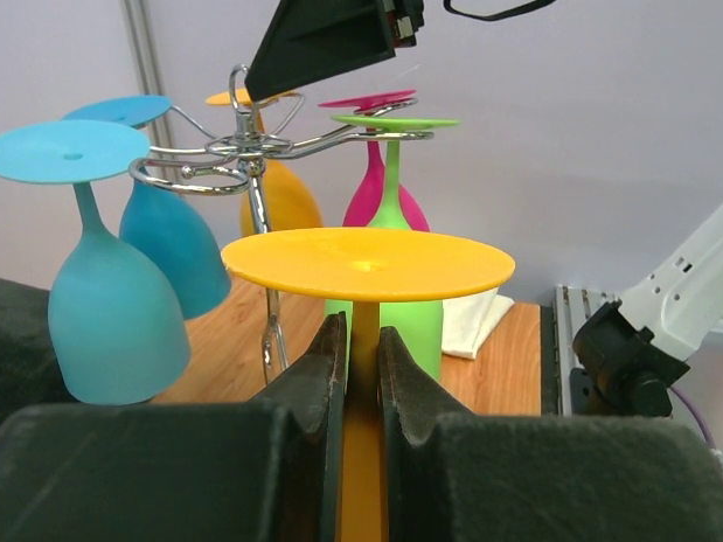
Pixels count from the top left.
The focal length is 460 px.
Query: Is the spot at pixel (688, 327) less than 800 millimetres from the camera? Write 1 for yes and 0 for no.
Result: 1
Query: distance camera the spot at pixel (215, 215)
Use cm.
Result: It's 91.7 centimetres away.
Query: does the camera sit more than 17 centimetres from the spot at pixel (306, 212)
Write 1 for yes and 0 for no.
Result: 1
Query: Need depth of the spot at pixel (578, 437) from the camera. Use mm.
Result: I'd estimate 33 millimetres.
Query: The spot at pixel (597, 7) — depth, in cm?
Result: Its depth is about 56.3 centimetres.
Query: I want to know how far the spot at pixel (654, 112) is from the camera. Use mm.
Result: Roughly 598 millimetres from the viewpoint.
